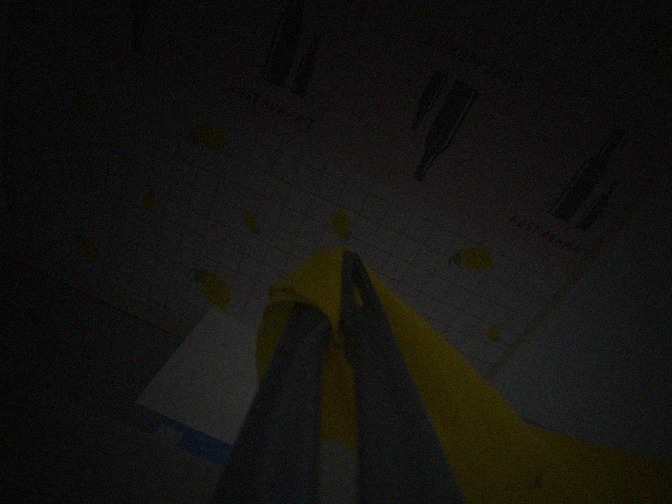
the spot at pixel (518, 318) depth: 75 cm
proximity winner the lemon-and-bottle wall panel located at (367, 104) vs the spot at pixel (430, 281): the lemon-and-bottle wall panel located at (367, 104)
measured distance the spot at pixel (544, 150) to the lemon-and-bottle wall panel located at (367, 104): 33 cm
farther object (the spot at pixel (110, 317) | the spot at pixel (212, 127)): the spot at pixel (110, 317)
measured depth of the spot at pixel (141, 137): 68 cm
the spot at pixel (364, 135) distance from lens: 63 cm
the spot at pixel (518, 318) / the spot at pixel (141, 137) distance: 89 cm
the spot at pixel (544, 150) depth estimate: 61 cm
